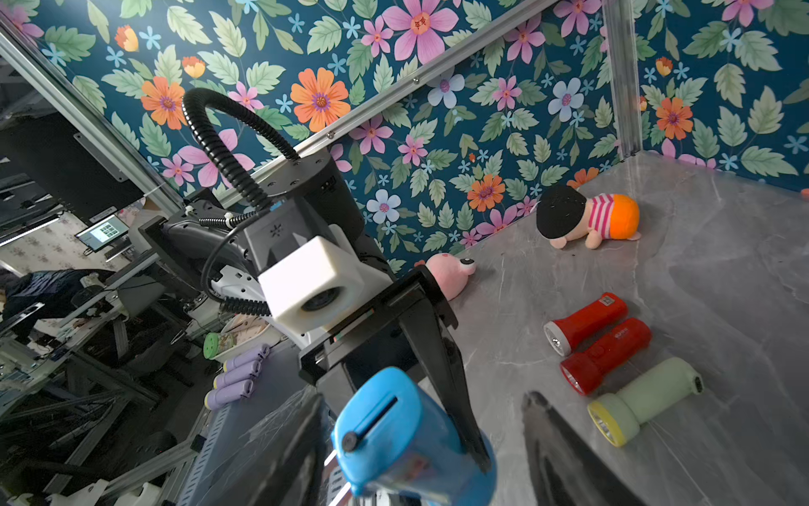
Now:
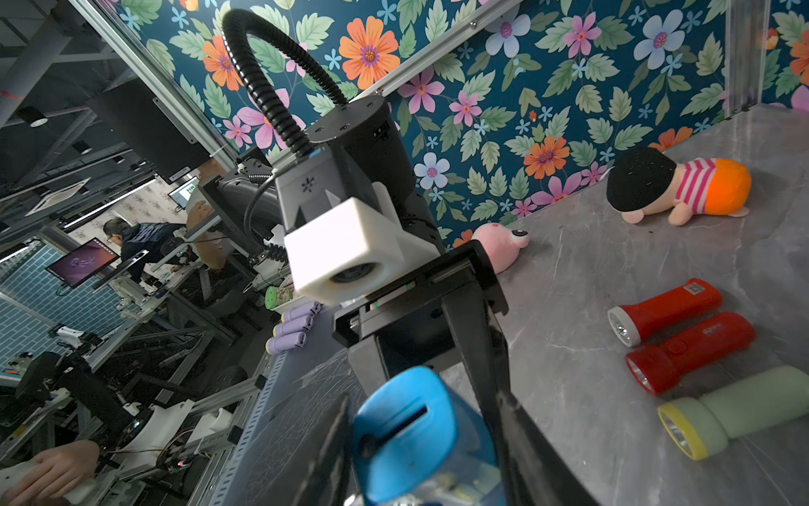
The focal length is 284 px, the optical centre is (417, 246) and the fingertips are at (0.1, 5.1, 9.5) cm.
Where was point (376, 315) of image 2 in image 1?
[340, 345]
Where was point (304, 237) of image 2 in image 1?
[277, 273]
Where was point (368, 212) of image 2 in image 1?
[331, 246]
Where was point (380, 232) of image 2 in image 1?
[343, 261]
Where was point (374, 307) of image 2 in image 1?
[338, 338]
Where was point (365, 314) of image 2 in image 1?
[329, 346]
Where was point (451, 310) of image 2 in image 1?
[409, 327]
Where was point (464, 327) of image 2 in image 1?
[421, 339]
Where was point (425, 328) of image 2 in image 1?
[387, 351]
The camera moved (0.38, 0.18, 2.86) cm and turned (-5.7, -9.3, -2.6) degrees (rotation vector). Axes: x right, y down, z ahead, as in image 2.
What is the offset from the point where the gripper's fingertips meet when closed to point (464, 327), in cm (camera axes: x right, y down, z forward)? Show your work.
Match in image 1: (421, 339)
Lens distortion: small, but non-square pixels can throw off triangulation
Depth by eye ~ 13.4 cm
Right of the camera ~ 2.2 cm
Down from the camera ~ 3.6 cm
Offset = (right, down, depth) - fingertips = (2.2, 3.6, 13.4) - (0.1, 5.1, 9.5) = (2.1, -1.5, 3.9) cm
Would the fingertips close on that exact spot? no
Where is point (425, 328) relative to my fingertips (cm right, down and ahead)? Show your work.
Match in image 1: (387, 351)
Lens distortion: small
Without the rotation = (387, 351) rotated by (5.7, 9.3, 2.6) degrees = (430, 319)
Disparity in y = 319 - 328 = -9 px, too small to triangulate
Depth by eye ~ 15.9 cm
Right of the camera ~ 0.5 cm
Down from the camera ~ 4.3 cm
Offset = (right, down, depth) - fingertips = (0.5, 4.3, 15.9) - (0.1, 5.1, 9.5) = (0.4, -0.8, 6.4) cm
Would the fingertips close on that exact spot? no
